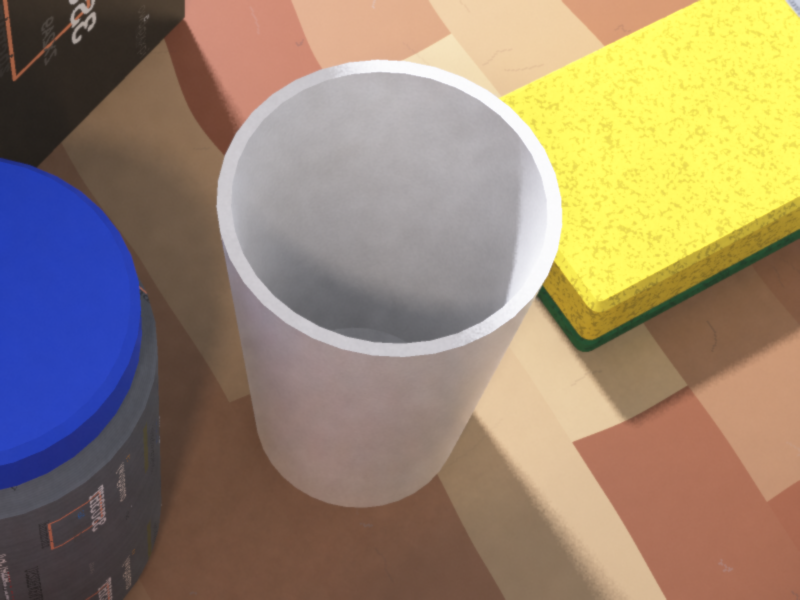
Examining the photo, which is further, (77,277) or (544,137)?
(544,137)

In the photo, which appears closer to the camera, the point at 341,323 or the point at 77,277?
the point at 77,277

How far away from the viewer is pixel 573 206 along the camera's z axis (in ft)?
1.80

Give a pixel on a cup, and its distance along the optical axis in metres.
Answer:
(379, 257), 0.526 metres

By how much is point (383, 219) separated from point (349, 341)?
8.1 cm

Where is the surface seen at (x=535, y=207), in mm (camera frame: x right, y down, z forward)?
(29, -20, 466)

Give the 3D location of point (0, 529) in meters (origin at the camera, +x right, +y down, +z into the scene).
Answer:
(-0.080, 0.046, 0.435)

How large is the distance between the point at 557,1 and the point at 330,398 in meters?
0.19

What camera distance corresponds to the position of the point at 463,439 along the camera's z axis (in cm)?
54.3

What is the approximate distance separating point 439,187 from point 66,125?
12.2 centimetres

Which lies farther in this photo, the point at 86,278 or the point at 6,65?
the point at 6,65

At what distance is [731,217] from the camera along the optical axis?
21.73 inches

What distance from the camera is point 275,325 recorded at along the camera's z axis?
0.45m

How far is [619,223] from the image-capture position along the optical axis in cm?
54.8

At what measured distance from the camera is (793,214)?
0.56 m

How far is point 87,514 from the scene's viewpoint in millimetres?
450

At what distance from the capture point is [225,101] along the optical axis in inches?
23.04

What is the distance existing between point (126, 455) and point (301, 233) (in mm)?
85
